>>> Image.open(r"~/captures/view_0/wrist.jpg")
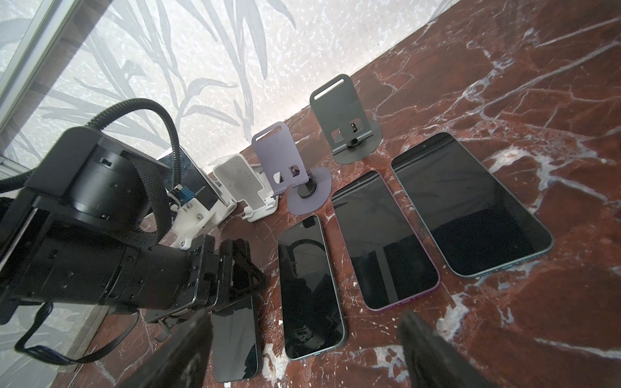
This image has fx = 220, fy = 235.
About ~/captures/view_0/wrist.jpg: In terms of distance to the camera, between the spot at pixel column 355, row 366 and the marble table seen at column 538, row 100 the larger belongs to the marble table seen at column 538, row 100.
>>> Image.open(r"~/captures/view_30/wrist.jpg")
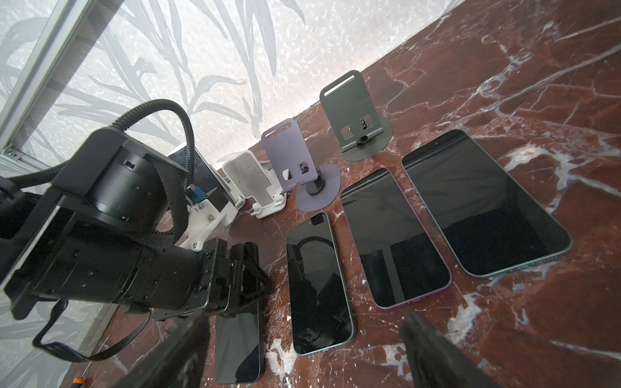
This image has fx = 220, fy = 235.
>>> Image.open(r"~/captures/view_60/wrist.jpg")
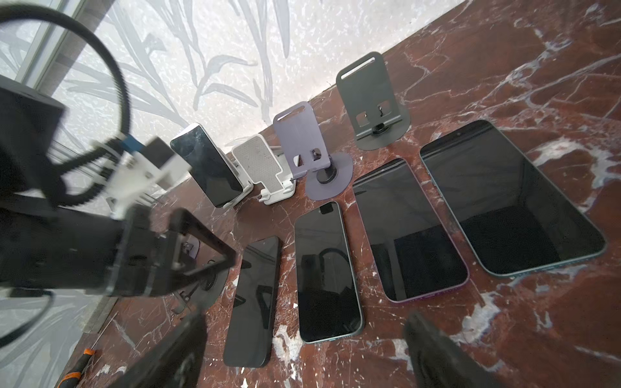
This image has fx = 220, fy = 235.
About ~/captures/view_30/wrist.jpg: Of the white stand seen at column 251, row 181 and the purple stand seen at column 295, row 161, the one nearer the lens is the purple stand.
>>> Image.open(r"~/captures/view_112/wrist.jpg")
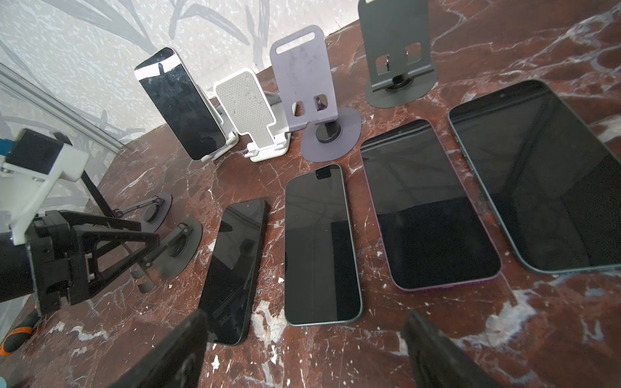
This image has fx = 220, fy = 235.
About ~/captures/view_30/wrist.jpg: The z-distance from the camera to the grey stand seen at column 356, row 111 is 29 centimetres.
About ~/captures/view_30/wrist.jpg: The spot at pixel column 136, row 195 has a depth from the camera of 17 centimetres.
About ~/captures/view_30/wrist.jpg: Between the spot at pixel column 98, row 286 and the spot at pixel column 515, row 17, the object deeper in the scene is the spot at pixel column 515, row 17.
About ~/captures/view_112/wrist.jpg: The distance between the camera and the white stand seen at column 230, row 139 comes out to 36 centimetres.
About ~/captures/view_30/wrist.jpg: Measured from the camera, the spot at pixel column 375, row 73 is 42 centimetres away.
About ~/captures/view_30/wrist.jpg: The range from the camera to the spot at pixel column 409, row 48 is 40 centimetres.
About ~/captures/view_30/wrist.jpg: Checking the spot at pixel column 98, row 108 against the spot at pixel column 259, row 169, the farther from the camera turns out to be the spot at pixel column 98, row 108.
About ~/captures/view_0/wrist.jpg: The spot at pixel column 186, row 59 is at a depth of 48 centimetres.
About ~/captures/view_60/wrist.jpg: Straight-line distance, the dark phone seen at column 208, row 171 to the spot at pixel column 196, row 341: 37 centimetres.
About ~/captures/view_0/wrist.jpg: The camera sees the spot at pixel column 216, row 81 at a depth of 51 centimetres.
